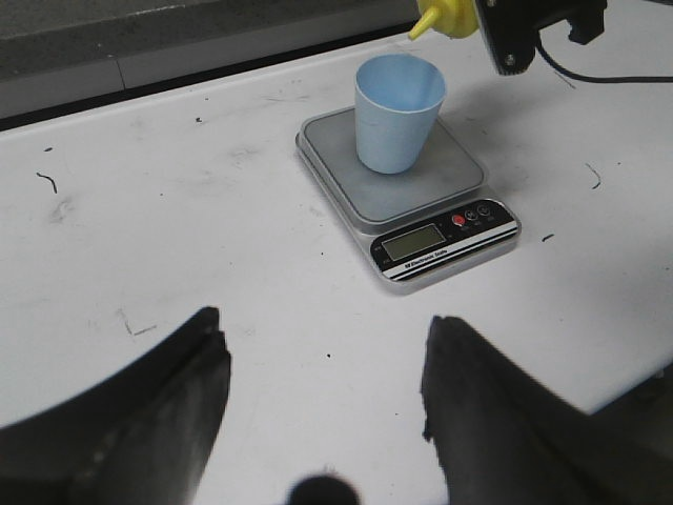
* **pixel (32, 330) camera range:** 0.396 metres.
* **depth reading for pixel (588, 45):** 0.699 metres.
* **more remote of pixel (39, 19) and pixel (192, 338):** Pixel (39, 19).
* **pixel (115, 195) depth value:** 0.483 metres.
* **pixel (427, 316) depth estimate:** 0.426 metres.
